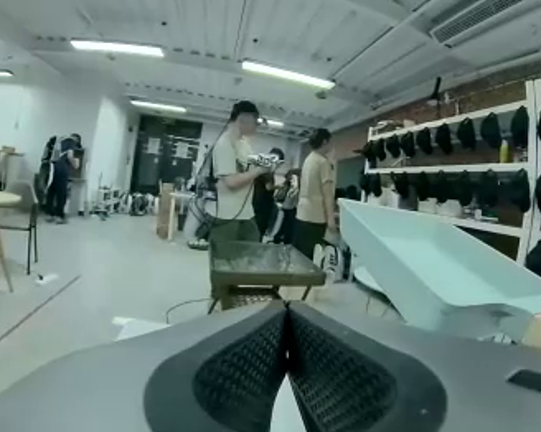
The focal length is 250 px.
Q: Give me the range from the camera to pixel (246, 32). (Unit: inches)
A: I'd estimate 105.2 in.
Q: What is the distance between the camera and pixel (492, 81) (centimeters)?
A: It's roughly 185.2 cm from the lens.
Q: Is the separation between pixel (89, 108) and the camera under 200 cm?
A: no
